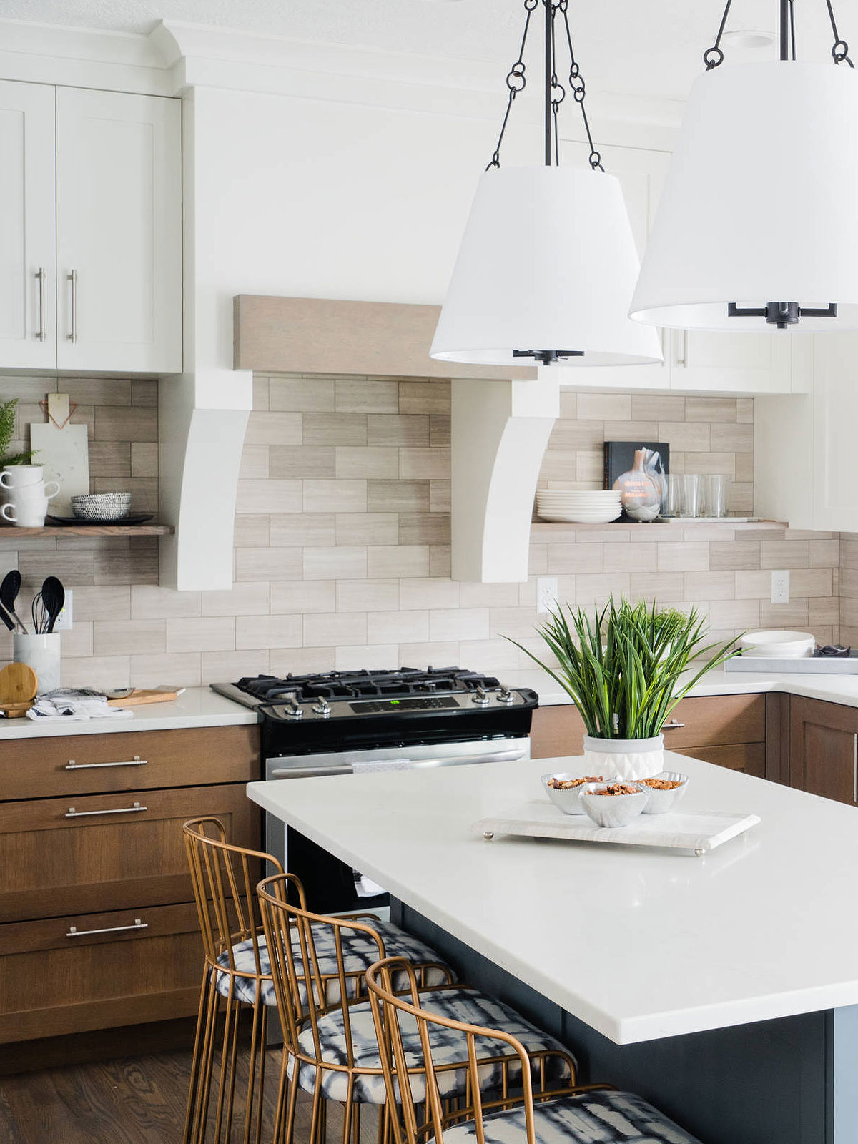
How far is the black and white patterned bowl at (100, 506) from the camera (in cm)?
369.7
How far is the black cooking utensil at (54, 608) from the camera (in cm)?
368.9
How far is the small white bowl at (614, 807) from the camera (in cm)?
209.4
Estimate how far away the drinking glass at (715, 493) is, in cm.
448.0
